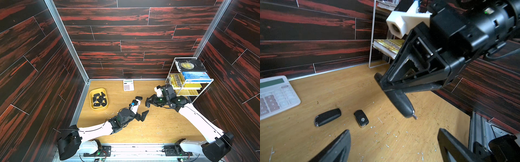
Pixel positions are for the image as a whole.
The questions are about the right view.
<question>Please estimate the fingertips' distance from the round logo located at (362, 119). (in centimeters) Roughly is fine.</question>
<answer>The round logo located at (362, 119) is 27 cm away.</answer>
